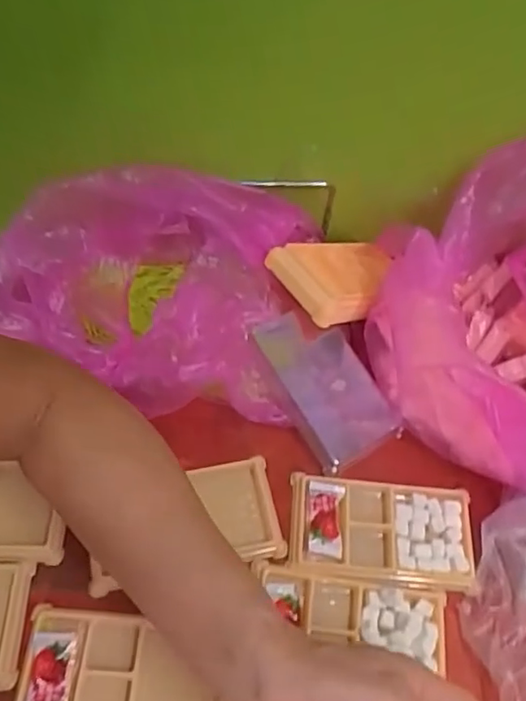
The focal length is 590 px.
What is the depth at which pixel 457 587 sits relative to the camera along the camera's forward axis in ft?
1.343

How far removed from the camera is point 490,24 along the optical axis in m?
0.343

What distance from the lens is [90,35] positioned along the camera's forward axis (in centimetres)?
41.0

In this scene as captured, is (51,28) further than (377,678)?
Yes

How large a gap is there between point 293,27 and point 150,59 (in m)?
0.123

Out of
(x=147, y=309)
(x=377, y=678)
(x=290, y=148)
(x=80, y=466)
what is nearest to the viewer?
(x=377, y=678)

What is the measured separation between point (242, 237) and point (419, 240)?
0.474 feet

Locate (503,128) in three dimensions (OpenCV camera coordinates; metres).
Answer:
(0.183, -0.167, 0.465)

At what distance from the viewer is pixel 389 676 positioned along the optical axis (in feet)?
0.864

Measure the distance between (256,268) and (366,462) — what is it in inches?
7.45

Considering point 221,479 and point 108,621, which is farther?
point 221,479

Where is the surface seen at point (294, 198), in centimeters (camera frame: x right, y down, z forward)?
(2.8, -13.3, 53.9)

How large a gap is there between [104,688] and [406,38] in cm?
42.4

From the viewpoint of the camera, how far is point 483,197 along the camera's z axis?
1.571ft

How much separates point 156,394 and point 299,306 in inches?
5.54

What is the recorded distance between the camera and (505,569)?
0.401 meters

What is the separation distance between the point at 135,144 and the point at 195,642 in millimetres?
389

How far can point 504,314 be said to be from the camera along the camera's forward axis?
1.750ft

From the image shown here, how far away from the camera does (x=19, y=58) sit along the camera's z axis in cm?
44.0

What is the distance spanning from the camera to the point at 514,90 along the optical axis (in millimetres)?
419

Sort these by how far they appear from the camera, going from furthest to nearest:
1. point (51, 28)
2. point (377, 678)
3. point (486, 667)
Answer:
point (51, 28)
point (486, 667)
point (377, 678)

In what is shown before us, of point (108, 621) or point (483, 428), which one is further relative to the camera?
point (483, 428)

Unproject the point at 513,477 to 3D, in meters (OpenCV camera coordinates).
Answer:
(0.190, 0.097, 0.439)
